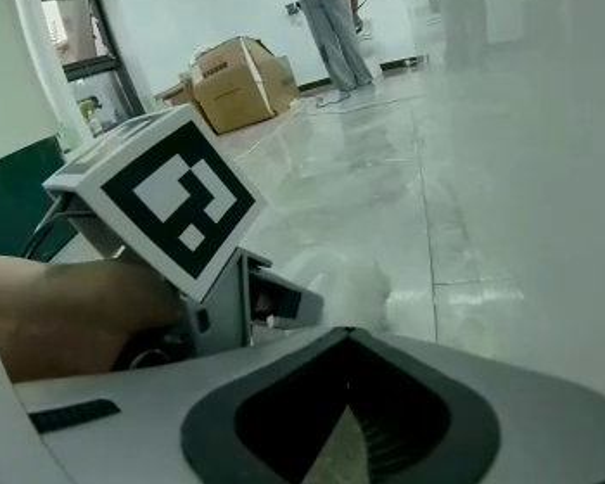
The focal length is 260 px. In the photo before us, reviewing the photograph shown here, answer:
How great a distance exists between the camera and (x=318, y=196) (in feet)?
2.013

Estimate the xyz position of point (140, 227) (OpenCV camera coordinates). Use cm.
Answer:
(-6.1, -0.4, 9.4)

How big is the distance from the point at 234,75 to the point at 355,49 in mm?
962

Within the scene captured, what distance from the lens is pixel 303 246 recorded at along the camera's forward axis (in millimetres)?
482

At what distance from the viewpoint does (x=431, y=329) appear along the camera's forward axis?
27.2 centimetres

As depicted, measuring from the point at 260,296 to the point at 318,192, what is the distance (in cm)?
49.2

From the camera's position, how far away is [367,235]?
436 mm

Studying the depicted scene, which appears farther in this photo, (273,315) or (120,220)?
(273,315)

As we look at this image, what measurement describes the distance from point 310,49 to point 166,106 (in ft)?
5.970

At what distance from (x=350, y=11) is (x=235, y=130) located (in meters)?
1.295

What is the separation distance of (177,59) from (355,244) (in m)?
2.969

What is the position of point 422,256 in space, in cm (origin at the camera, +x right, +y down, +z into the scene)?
(17.3, 2.5, 35.4)

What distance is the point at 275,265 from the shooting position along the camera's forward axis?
46.7 cm

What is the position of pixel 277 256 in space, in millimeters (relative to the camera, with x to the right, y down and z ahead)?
(-46, 27, 487)

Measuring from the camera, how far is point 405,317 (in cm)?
29.7

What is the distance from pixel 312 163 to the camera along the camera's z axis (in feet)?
2.645

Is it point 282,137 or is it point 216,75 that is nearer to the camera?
point 282,137

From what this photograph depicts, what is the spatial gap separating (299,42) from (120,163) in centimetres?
345.4

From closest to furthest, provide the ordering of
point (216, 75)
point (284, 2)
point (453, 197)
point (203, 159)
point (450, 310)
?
point (203, 159) → point (450, 310) → point (453, 197) → point (216, 75) → point (284, 2)

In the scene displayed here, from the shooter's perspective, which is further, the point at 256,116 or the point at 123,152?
the point at 256,116

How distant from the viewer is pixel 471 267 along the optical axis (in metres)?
0.304

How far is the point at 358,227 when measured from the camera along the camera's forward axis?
0.464 metres

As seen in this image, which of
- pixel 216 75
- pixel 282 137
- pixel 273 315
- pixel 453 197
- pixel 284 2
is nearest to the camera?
pixel 273 315
